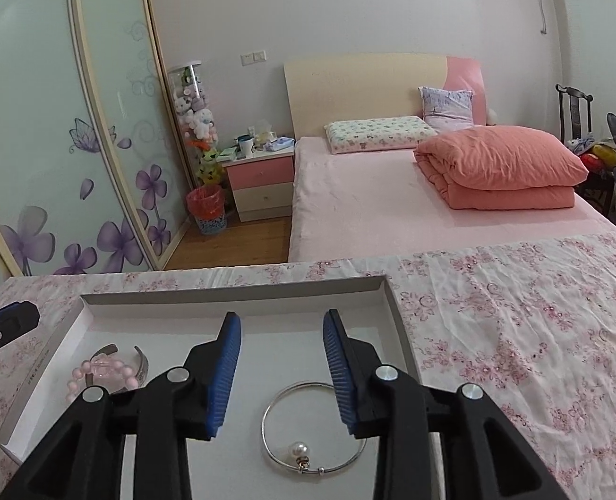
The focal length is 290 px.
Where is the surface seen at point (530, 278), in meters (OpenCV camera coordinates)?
(0.243, 0.031, 0.248)

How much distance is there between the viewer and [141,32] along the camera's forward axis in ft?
4.449

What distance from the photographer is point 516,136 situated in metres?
0.901

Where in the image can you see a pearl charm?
[299, 451]

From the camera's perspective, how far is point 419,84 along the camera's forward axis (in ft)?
5.663

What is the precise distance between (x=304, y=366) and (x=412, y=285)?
0.437 ft

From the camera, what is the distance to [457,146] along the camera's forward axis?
3.065 ft

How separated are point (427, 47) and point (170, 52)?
1899 mm

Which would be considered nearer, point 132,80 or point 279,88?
point 132,80

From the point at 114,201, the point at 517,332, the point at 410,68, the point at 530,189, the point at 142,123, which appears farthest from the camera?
the point at 410,68

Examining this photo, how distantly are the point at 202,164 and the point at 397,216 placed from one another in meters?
1.486

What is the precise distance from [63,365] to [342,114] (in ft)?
6.676

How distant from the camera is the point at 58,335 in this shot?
0.212m

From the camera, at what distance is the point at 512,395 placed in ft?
0.513

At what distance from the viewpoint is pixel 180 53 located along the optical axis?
163.8 centimetres

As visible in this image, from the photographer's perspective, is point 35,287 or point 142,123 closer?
point 35,287

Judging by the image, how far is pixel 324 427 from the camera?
0.548 feet

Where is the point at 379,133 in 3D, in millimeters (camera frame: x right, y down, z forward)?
(425, -676, 1578)
